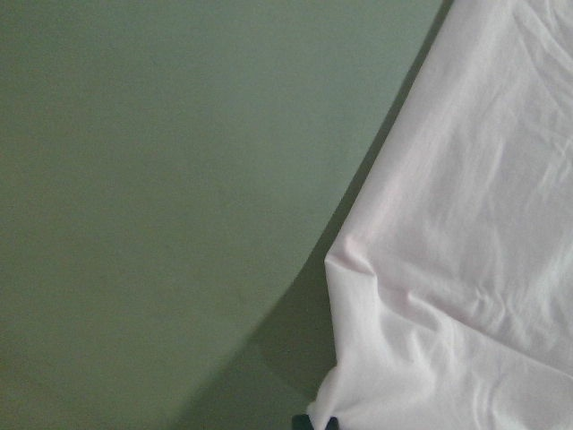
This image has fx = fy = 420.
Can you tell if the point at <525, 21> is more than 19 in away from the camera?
No.
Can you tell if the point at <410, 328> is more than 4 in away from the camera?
Yes.
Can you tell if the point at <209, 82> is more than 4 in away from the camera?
Yes.
